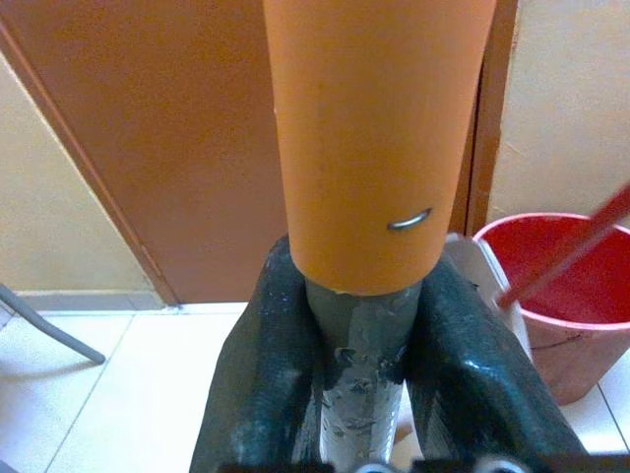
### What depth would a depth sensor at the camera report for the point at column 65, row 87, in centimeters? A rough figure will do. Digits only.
72

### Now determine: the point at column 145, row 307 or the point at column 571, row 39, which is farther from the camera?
point at column 145, row 307

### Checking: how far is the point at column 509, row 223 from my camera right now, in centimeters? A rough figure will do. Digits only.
75

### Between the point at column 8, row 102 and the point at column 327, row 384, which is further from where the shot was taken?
point at column 8, row 102

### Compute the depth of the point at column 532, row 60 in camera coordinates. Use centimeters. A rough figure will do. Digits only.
61

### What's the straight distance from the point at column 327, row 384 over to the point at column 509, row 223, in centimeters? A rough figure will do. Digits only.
76

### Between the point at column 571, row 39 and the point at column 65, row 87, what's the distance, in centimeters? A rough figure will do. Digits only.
85

